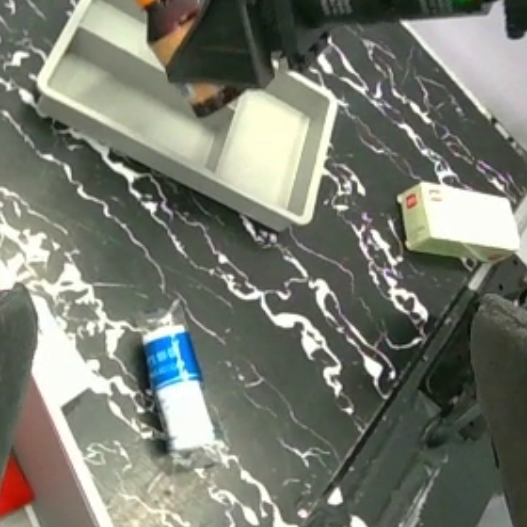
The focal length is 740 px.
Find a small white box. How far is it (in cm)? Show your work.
Location: (456, 223)
Endpoints: (453, 255), (463, 190)
Span in pixels = √((463 − 453)² + (255 − 190)²) = 66 px
Actual span ≈ 6.2 cm
Distance = focal length × actual span ÷ span in pixels = 740 × 6.2 ÷ 66 = 69.5 cm
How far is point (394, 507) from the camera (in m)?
0.567
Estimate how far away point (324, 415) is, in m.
0.570
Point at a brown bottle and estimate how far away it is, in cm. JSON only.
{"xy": [172, 10], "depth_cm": 48.3}
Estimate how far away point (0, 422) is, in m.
0.131
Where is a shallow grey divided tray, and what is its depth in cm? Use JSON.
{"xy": [253, 157], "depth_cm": 63.6}
